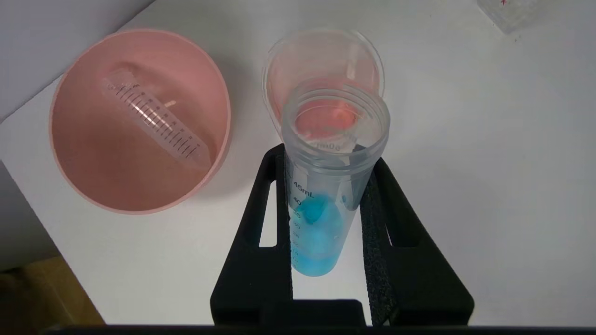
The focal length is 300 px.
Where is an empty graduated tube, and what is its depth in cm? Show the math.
Position in the image: (153, 121)
Opposite edges: (110, 76), (204, 165)
Size in the image = sqrt((204 - 110)^2 + (165 - 76)^2) = 129 px
Actual size ≈ 10.9 cm
Depth = focal length * actual size / size in the image = 300 * 10.9 / 129 = 25.3 cm
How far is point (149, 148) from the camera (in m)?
0.301
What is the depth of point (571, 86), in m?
0.286
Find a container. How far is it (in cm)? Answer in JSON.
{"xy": [279, 60], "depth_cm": 20.8}
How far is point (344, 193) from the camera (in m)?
0.105
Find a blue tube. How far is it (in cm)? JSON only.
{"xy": [316, 232], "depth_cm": 12.3}
